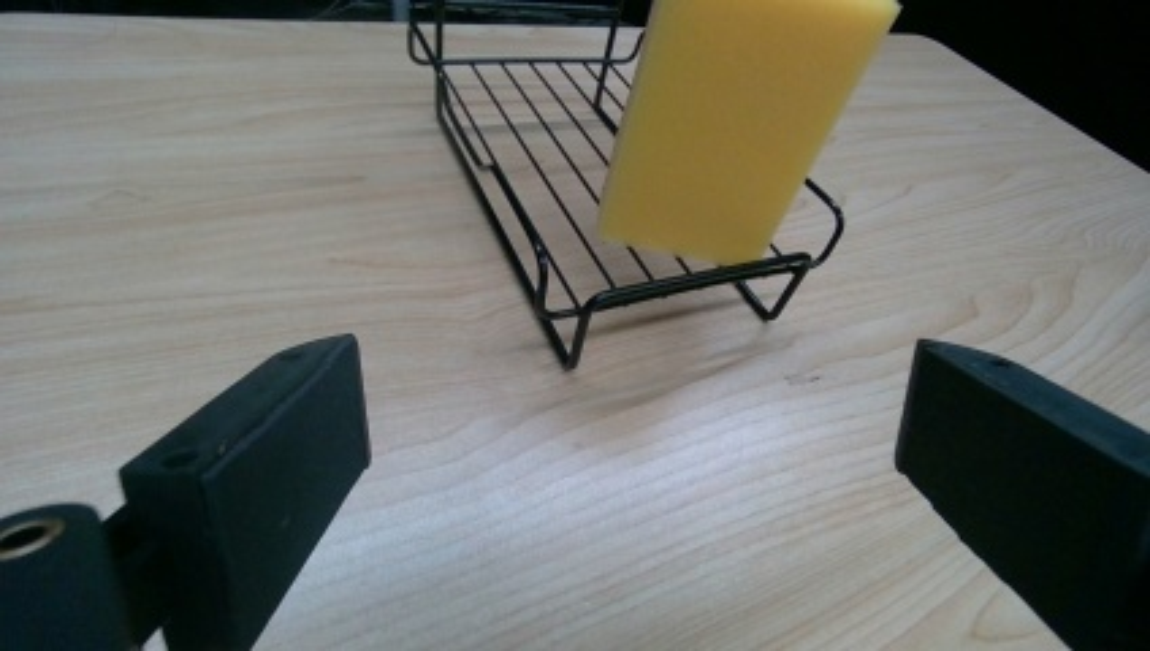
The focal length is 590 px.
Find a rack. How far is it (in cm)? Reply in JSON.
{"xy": [530, 109], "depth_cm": 37.0}
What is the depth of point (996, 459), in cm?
7.6
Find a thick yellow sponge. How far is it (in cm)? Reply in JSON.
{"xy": [752, 63], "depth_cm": 18.6}
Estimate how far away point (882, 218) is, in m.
0.366
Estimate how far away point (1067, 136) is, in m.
0.520
